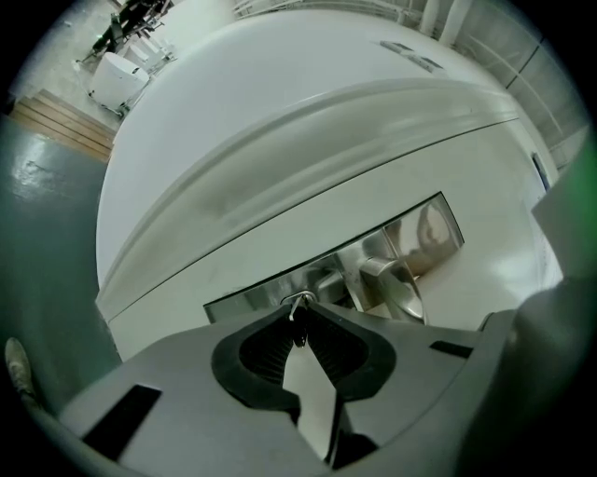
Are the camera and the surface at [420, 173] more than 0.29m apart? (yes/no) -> No
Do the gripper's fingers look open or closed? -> The fingers look closed or nearly closed at their tips, around what seems to be a small metal piece.
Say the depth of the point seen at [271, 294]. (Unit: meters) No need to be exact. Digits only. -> 0.14
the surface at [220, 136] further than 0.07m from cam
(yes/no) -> Yes
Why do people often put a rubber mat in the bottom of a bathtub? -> It helps keep them from slipping on the wet surface.
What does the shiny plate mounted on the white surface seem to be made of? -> It seems to be made of polished metal.
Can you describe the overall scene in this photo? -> A wide-angle camera looks past a grey gripper with black fingers toward a large white panel fitted with a shiny metal plate and handle. A dark greenish floor is visible on the left, with the tip of a shoe at the lower left. Some white and dark items sit in the background at the upper left.
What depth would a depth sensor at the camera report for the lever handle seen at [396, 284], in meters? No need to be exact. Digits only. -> 0.07
